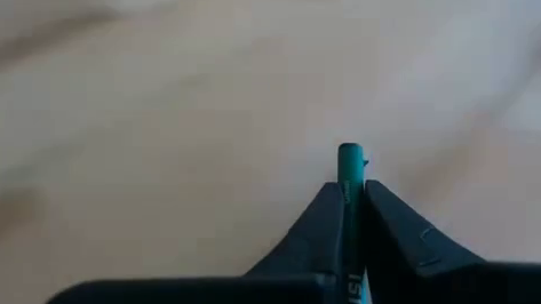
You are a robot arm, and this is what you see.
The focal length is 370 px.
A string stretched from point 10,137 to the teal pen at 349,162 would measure 11.1 cm.
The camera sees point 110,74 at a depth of 14.7 cm.
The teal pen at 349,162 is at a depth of 10.6 cm.
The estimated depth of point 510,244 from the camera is 12.0 cm.
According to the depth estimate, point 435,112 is 14.6 cm from the camera.
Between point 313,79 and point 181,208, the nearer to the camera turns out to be point 181,208.
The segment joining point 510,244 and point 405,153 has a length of 4.7 cm.
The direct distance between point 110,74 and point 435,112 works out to 12.9 cm.
